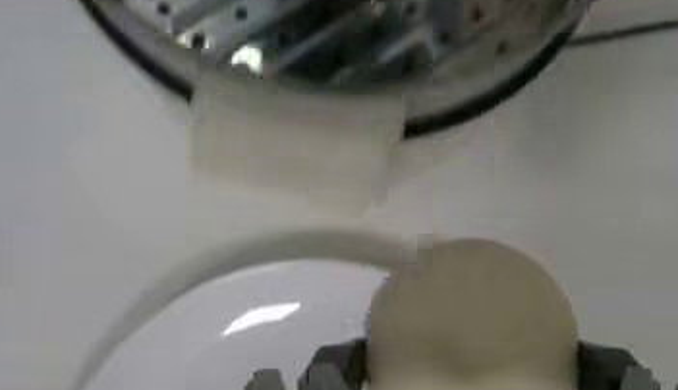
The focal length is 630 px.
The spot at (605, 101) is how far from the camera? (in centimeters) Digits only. 52.3
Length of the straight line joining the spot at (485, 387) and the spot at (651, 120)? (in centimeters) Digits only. 41.5
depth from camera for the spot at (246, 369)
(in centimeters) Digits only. 44.8
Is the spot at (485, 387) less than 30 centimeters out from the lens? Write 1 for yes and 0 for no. 1
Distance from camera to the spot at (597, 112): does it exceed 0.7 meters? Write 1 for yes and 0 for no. 0
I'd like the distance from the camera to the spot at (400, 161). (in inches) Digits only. 19.8
